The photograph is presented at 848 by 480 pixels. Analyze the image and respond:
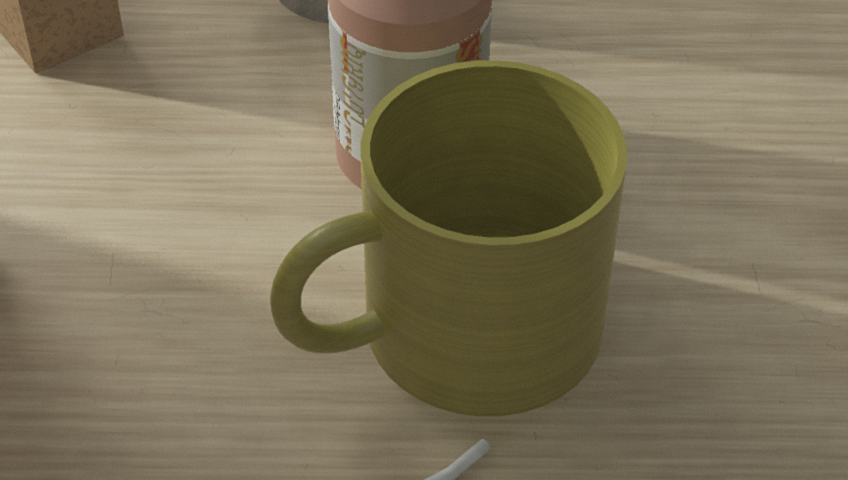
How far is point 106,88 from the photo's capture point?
2.108 ft

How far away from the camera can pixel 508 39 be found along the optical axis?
0.67 metres

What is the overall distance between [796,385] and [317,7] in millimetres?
262

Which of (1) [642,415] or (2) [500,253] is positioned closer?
(2) [500,253]

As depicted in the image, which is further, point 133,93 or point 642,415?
point 133,93

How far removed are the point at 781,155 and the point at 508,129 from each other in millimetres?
134

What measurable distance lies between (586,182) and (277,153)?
0.460ft

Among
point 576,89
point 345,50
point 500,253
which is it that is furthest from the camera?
point 345,50

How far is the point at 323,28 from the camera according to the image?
0.67 metres

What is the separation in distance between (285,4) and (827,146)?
0.775ft

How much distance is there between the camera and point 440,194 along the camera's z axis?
0.56 metres

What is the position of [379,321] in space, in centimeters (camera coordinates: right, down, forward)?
(-1.5, 2.7, 52.5)

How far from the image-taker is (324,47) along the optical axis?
0.66m

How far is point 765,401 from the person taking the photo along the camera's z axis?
21.05 inches

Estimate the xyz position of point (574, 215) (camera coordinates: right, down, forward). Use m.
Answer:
(0.053, -0.009, 0.553)

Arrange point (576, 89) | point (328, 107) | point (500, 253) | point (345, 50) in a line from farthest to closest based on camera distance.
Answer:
point (328, 107)
point (345, 50)
point (576, 89)
point (500, 253)

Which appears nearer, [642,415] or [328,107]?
[642,415]

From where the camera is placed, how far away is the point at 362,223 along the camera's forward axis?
48.8 centimetres

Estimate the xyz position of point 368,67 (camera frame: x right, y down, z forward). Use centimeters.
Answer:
(-2.0, -6.1, 55.4)

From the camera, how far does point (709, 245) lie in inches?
22.99

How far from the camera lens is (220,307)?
0.56 metres

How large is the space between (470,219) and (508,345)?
0.09m

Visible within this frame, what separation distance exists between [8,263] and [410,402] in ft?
0.53
